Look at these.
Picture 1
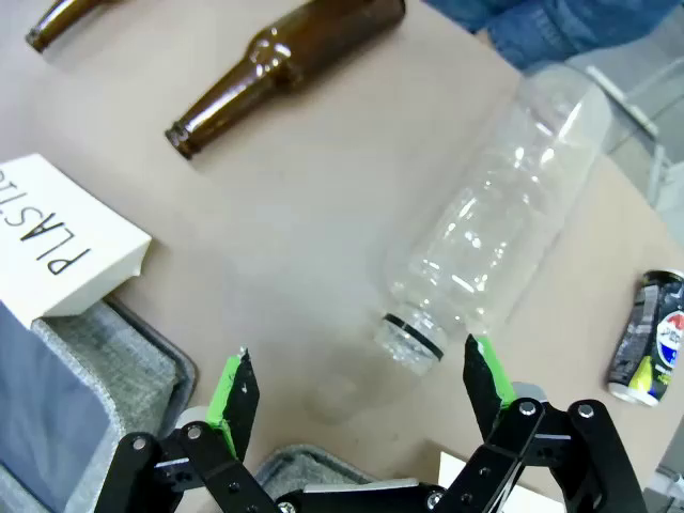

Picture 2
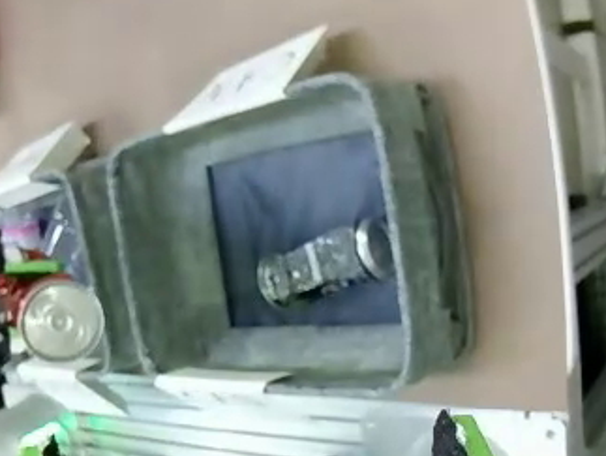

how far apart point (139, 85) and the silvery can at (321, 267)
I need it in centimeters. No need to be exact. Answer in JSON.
{"estimate_cm": 31}

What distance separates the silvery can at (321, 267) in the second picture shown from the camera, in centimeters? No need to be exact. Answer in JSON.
{"estimate_cm": 55}

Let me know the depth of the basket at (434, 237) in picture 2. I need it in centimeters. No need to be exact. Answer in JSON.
{"estimate_cm": 48}

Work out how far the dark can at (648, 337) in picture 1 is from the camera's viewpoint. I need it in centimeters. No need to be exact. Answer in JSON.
{"estimate_cm": 25}

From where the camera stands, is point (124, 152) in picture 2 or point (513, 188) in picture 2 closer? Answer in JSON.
{"estimate": "point (513, 188) in picture 2"}

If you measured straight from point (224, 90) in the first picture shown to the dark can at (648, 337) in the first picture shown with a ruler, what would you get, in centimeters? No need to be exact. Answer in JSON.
{"estimate_cm": 37}

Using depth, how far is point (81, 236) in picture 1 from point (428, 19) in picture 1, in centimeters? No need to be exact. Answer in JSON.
{"estimate_cm": 31}

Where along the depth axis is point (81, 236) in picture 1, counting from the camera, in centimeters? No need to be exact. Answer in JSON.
{"estimate_cm": 18}

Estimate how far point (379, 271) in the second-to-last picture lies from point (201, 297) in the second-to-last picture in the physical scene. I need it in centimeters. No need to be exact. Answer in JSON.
{"estimate_cm": 12}

